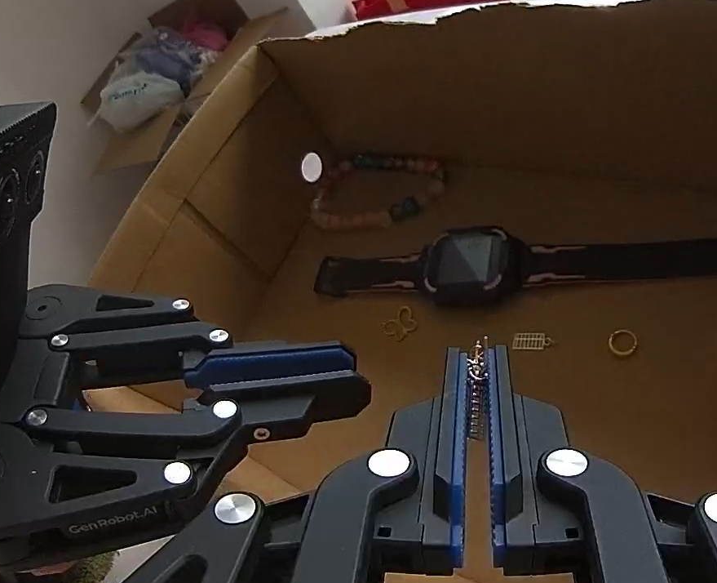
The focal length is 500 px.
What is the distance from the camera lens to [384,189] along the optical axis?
12.21 inches

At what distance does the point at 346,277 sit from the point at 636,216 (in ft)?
0.525

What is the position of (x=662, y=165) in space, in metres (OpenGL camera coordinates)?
(0.139, 0.058, -0.195)

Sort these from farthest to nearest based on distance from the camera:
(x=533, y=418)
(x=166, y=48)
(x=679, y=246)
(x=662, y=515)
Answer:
1. (x=166, y=48)
2. (x=679, y=246)
3. (x=533, y=418)
4. (x=662, y=515)

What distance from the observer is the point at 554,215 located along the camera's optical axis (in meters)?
0.235

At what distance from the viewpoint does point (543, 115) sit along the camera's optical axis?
0.212 meters

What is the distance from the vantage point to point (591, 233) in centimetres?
22.0

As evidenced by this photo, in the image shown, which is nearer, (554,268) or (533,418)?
(533,418)

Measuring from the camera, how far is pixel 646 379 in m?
0.177

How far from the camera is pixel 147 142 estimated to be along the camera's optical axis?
1.000 metres

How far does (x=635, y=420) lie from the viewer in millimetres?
173

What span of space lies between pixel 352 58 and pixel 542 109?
0.342 ft

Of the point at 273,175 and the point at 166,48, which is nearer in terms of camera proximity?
the point at 273,175

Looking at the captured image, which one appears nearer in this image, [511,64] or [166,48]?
[511,64]

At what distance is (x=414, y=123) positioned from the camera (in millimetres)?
270

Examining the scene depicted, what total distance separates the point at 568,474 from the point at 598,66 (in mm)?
166

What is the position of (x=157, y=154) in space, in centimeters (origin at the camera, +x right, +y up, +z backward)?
(-43.1, 26.5, -95.8)

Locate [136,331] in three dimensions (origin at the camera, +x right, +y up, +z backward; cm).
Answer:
(-8.0, -1.5, -16.6)

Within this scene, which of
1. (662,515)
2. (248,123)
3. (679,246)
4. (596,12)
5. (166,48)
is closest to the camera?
(662,515)

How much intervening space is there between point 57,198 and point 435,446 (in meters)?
1.372

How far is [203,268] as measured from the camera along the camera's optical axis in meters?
0.286

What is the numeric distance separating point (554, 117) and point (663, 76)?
6.1cm

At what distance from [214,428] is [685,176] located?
0.220m
